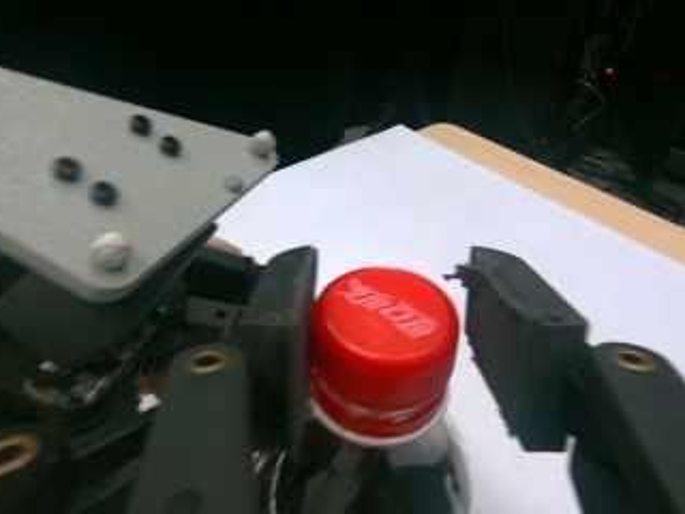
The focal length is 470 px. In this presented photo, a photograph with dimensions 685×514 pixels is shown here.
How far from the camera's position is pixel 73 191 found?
6.7cm

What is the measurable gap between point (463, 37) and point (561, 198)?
109.5 centimetres

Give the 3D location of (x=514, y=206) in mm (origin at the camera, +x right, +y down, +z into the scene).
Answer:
(181, -53, 484)

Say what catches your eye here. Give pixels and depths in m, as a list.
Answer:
- red cap [384,330]: 0.079 m

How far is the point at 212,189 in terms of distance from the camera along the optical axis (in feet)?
0.27

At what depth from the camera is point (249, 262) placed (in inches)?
6.47

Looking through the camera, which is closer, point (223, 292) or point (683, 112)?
point (223, 292)

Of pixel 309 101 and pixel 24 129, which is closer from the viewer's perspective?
pixel 24 129

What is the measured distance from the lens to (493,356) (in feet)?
0.33

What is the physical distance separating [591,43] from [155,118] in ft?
6.41

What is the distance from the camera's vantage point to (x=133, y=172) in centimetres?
7.5

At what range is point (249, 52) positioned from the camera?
45.20 inches

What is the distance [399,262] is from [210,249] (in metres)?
0.28

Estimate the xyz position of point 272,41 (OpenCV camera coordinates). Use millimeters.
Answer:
(-176, -545, 1178)

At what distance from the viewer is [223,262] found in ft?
0.50

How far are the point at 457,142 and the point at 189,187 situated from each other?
1.919 ft

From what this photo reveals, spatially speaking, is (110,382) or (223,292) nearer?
(110,382)

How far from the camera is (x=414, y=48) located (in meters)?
1.39
